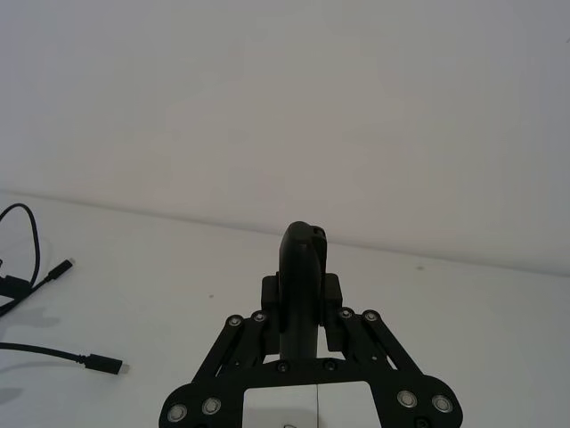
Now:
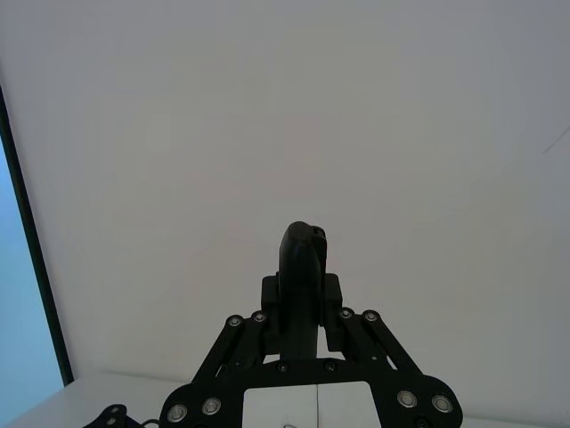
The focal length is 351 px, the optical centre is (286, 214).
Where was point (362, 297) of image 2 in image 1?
[295, 118]
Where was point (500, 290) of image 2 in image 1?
[432, 124]
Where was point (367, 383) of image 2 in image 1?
on the gripper
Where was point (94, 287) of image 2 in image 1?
out of view
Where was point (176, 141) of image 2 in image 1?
out of view
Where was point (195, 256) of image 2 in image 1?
[112, 49]
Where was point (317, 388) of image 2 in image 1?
on the gripper
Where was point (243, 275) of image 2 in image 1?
[169, 79]
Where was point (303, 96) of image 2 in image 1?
out of view
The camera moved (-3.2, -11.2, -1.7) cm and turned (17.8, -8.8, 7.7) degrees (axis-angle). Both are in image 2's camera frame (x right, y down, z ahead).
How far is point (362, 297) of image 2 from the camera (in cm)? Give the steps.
In image 1: (295, 118)
Lens distortion: small
Corrected for the turn = (295, 118) rotated by (-17.8, 8.8, -7.7) degrees = (343, 225)
Shift in y = 225 - 297 = -72 px
Pixels from centre = 225 - 214 = 11 px
Depth = (focal length · move down - pixels from centre · move ahead) / shift = (351 · (-11.2) - 11 · (-1.7)) / (-72) = (-3931.2 - (-18.7)) / (-72) = -3912.5 / (-72) = 54.3 cm
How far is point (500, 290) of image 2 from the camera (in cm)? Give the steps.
In image 1: (432, 124)
Lens distortion: small
Corrected for the turn = (432, 124) rotated by (-17.8, 8.8, -7.7) degrees = (486, 209)
Shift in y = 209 - 290 = -81 px
Pixels from centre = 209 - 214 = -5 px
Depth = (focal length · move down - pixels from centre · move ahead) / shift = (351 · (-11.2) - (-5) · (-1.7)) / (-81) = (-3931.2 - 8.5) / (-81) = -3939.7 / (-81) = 48.6 cm
